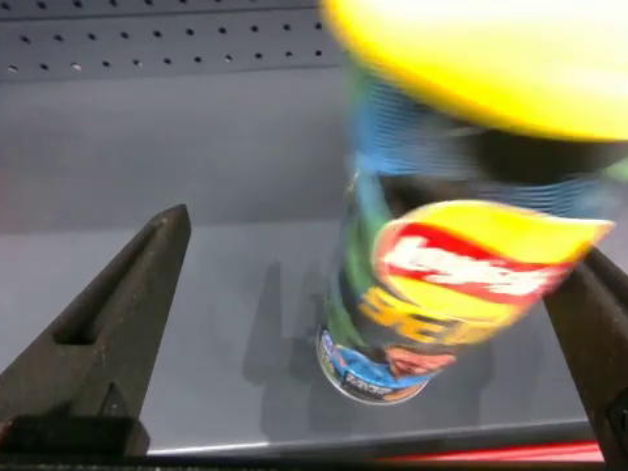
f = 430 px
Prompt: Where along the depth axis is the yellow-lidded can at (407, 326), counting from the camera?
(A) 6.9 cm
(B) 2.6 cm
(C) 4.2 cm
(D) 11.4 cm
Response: (D)

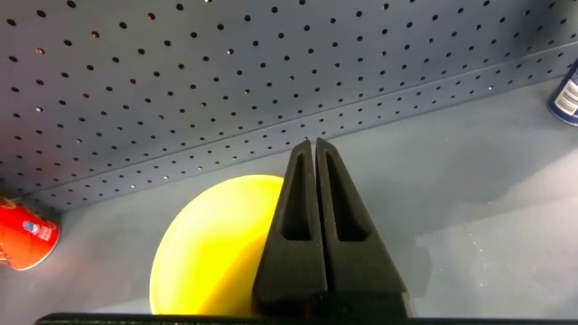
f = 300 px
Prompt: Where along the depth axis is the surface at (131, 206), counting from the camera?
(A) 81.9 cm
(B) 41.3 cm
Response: (B)

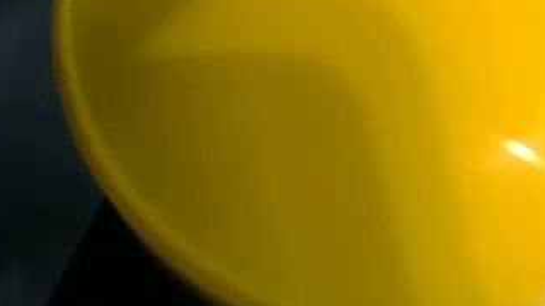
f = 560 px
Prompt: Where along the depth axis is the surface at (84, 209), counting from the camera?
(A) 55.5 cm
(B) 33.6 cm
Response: (B)

